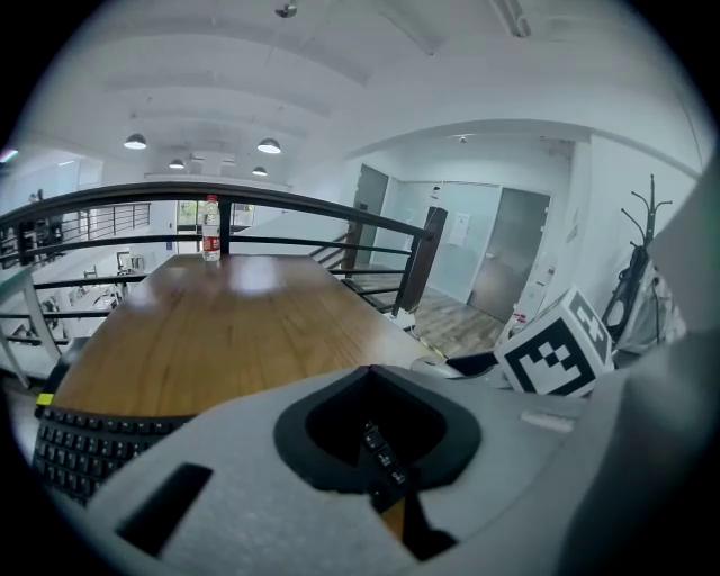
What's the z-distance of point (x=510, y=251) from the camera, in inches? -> 97.5 in
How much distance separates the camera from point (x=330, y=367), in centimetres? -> 23.0 cm
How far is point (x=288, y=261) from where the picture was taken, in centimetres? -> 66.5 cm
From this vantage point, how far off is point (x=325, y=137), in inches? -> 123.3 in
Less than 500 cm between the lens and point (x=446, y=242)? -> yes
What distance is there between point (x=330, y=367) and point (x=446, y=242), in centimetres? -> 378.8 cm
